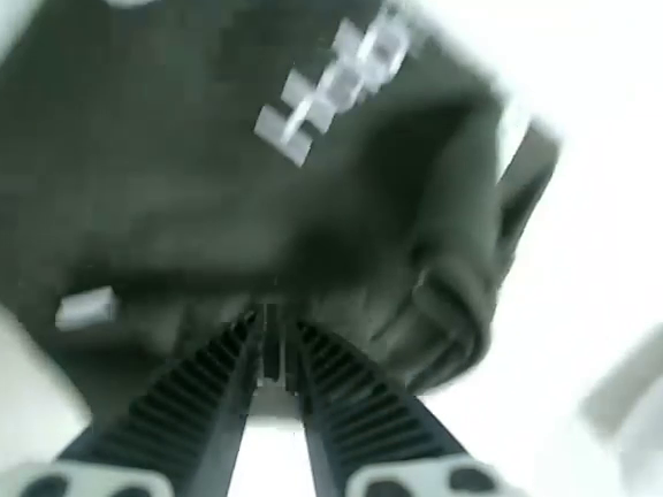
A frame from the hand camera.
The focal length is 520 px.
the small label at (x=85, y=308) physical width: 1.2 centimetres
depth to the small label at (x=85, y=308): 18.4 centimetres
the black shirt at (x=215, y=180) distance to camera: 17.7 centimetres
the small label at (x=85, y=308) maximum length: 2.2 centimetres
